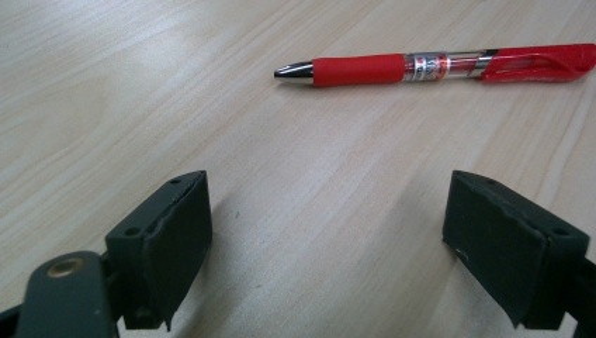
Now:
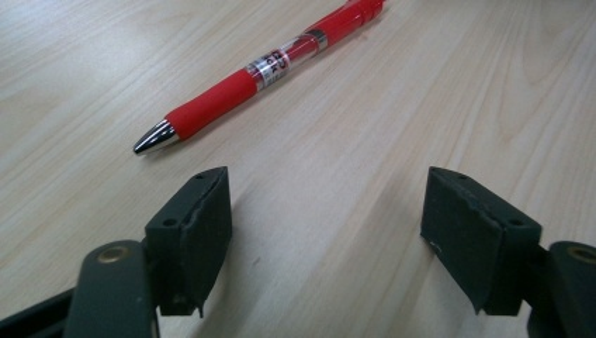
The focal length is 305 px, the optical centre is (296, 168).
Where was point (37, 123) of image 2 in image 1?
[199, 47]
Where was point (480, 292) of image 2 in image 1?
on the gripper
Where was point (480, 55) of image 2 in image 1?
out of view
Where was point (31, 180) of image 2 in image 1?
[204, 91]
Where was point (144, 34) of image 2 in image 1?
out of view
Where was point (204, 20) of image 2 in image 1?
out of view
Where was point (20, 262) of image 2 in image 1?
[209, 152]
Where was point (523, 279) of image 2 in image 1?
on the gripper
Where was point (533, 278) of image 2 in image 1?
on the gripper
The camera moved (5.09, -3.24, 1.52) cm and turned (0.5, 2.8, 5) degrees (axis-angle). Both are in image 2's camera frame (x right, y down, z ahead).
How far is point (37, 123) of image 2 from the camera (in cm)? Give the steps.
Same point in image 1: (199, 47)
Lens distortion: small
With the camera's turn undone = (199, 47) rotated by (-0.5, -2.8, -5) degrees = (172, 58)
Shift in x = 172 - 37 = 135 px
Pixels from centre = 172 - 296 = -124 px
Depth = (focal length * move right - pixels from centre * move ahead) / shift = (305 * 5.09 - (-124) * 1.52) / 135 = (1552.45 - (-188.48)) / 135 = 1740.93 / 135 = 12.9 cm
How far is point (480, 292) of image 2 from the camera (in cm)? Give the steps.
Same point in image 1: it moves with the camera, so can't triangulate
Depth ≈ 6.7 cm
